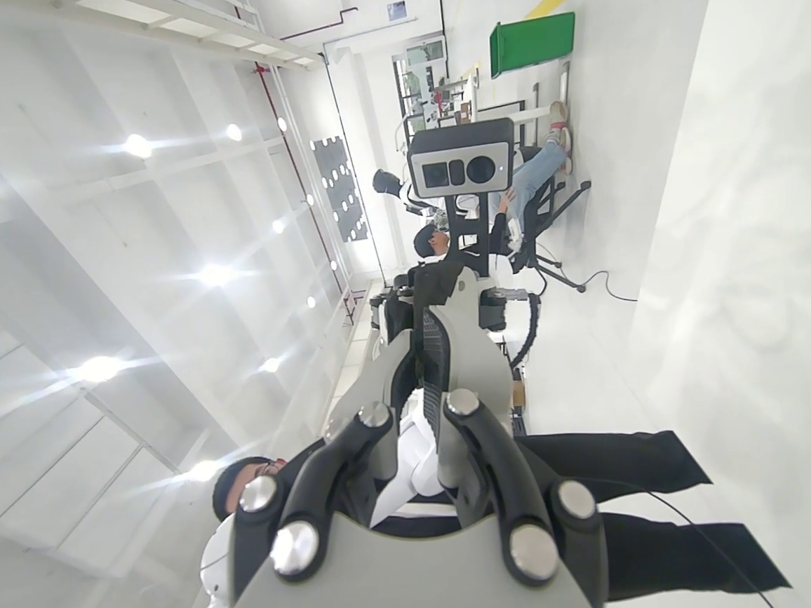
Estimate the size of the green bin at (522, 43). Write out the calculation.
Physical size ~ 49.4 cm
Edge pixels: (490, 51), (573, 38)
Size in pixels = sqrt((573 - 490)**2 + (51 - 38)**2) = 84 px
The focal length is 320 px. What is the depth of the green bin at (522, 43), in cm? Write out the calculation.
Distance from the camera = focal length * physical size / size in pixels = 320 * 49.4 / 84 = 188.2 cm
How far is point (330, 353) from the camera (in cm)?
617.9
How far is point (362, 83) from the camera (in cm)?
557.7
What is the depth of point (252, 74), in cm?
545.1
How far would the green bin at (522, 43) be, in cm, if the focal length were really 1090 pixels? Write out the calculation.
Distance from the camera = focal length * physical size / size in pixels = 1090 * 49.4 / 84 = 641.0 cm
